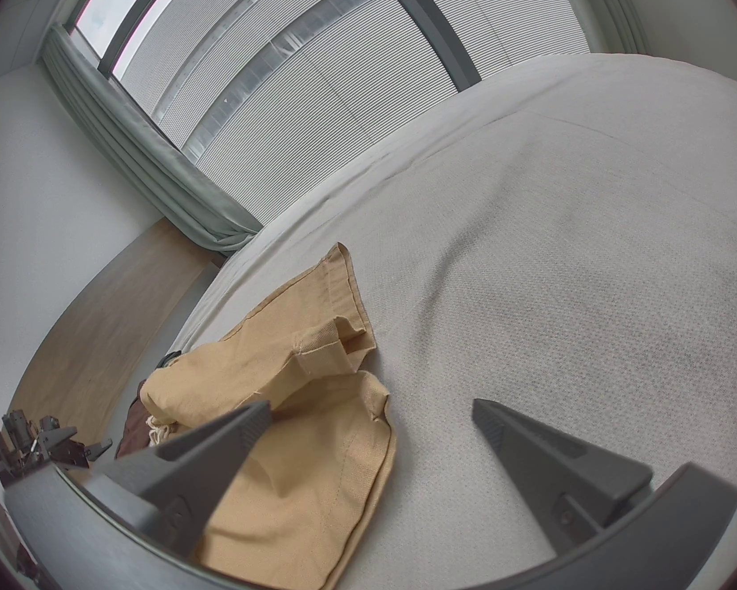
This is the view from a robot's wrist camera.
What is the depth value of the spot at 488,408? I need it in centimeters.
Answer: 7.4 centimeters.
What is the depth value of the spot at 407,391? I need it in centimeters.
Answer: 11.8 centimeters.
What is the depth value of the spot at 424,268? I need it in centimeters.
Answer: 17.0 centimeters.
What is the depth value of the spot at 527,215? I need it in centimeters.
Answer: 13.7 centimeters.
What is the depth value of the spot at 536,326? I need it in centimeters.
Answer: 9.4 centimeters.
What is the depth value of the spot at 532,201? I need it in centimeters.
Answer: 14.1 centimeters.
